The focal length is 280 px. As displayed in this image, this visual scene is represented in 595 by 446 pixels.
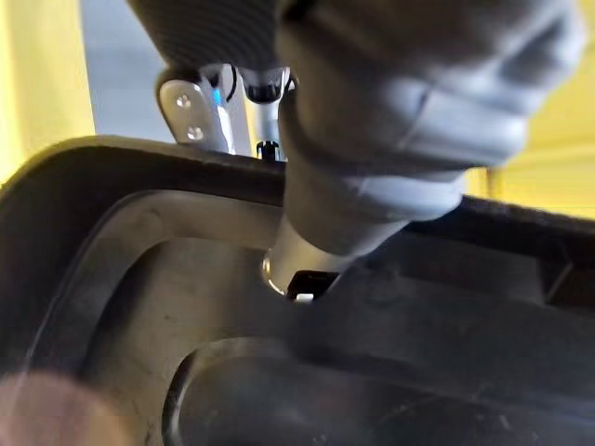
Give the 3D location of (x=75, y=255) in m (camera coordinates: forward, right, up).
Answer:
(0.158, -0.130, -0.014)

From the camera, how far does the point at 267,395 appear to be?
0.167m

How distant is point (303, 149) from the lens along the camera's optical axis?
6.9 centimetres

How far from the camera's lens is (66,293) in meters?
0.162

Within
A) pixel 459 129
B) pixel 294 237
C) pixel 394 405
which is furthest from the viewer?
pixel 394 405

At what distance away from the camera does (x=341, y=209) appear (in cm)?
7.5

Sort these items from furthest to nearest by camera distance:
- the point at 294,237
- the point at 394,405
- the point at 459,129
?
the point at 394,405 > the point at 294,237 > the point at 459,129

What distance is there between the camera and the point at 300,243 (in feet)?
0.312

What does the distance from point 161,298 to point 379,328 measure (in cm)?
13.3

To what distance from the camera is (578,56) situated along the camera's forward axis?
4.5 cm

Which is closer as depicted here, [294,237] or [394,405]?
[294,237]

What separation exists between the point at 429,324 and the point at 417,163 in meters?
0.127

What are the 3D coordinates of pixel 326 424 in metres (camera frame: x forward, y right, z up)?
(0.162, 0.012, -0.112)

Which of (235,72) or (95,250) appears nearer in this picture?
(235,72)

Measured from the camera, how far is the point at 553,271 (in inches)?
5.00

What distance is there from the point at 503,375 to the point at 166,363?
0.199 metres

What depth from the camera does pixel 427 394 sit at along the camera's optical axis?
0.159 m

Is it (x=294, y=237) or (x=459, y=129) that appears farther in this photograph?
(x=294, y=237)

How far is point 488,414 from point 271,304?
0.447ft

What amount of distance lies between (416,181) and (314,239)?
0.036m

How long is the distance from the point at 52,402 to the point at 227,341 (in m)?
0.103

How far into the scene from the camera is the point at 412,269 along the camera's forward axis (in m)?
0.129

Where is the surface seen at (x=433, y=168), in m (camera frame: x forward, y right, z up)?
(0.065, 0.029, 0.014)
